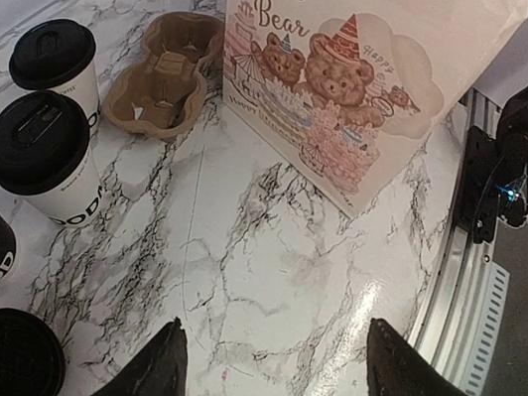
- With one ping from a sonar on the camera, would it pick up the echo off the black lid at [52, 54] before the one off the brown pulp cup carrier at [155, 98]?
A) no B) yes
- B) yes
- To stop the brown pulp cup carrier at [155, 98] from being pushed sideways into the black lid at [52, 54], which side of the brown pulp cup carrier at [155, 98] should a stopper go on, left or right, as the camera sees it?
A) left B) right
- A) left
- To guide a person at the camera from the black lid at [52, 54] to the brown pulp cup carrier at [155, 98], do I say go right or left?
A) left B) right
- B) right
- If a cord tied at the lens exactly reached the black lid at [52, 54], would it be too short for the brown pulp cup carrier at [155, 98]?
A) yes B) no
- A) yes
